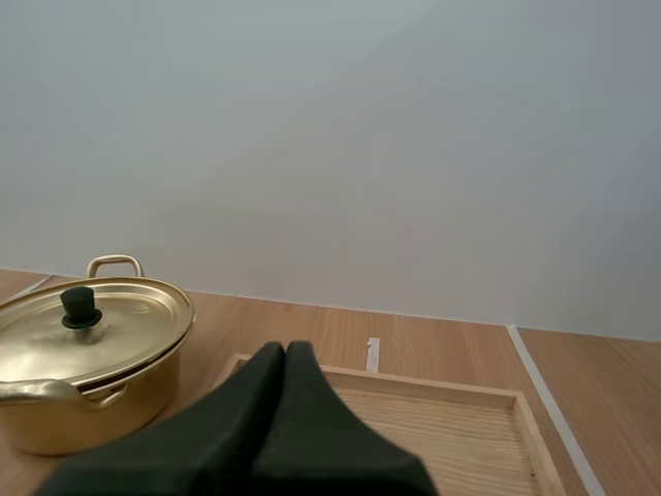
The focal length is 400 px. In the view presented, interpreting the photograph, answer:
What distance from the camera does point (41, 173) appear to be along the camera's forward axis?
50.3cm

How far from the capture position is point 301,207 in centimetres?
47.1

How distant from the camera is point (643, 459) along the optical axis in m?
0.313

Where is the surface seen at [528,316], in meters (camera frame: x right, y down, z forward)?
(0.235, 0.079, 0.482)

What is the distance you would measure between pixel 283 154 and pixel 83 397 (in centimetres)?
30.0

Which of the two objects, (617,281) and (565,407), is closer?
(565,407)

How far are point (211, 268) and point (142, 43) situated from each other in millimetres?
265

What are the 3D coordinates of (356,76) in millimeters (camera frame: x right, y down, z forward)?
(24, -178, 408)

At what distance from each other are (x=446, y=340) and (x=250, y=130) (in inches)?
12.70

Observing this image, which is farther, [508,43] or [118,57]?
[118,57]

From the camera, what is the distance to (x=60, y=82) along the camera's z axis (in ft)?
1.487

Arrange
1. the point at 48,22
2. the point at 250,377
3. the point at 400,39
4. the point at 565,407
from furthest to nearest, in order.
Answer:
the point at 48,22, the point at 400,39, the point at 565,407, the point at 250,377

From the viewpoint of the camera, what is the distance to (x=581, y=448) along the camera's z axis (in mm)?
319

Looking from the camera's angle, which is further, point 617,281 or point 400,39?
point 617,281

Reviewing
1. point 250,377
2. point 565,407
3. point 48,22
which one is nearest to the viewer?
point 250,377

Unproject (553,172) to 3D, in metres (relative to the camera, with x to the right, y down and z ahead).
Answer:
(0.229, -0.083, 0.417)

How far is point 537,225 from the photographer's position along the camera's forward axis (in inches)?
17.32

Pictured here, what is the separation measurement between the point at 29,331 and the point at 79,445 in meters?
0.096

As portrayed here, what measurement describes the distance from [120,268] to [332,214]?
0.302 meters

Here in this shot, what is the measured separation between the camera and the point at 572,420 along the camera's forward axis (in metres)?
0.349

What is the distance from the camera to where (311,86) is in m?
0.418

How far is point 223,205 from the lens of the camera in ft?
1.589

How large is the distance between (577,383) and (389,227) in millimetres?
248
